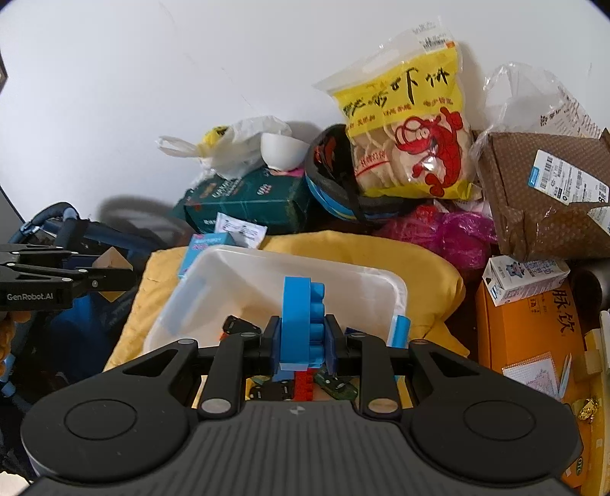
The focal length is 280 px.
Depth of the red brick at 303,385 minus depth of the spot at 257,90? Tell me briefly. -0.190m, approximately.
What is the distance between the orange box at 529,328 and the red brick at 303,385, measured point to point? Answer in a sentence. My estimate is 0.300m.
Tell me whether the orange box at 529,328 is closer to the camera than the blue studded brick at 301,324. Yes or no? No
